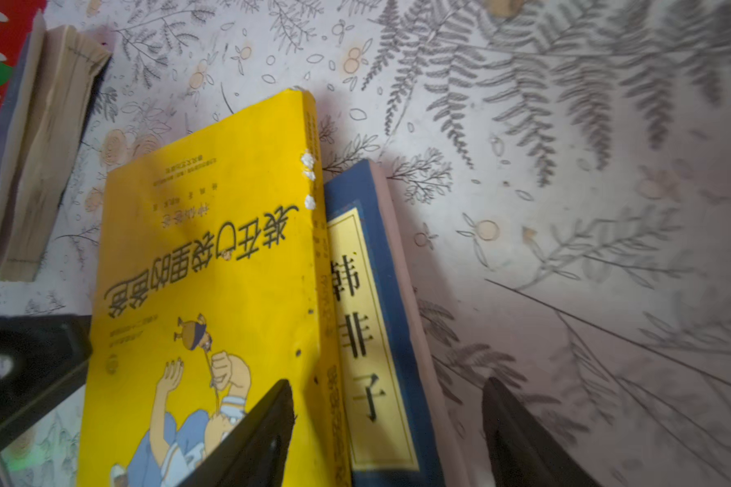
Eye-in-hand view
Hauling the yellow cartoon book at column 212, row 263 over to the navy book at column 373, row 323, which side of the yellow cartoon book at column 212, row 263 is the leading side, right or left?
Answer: right
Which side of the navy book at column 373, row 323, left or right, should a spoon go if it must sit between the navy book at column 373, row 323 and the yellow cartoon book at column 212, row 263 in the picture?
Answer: left
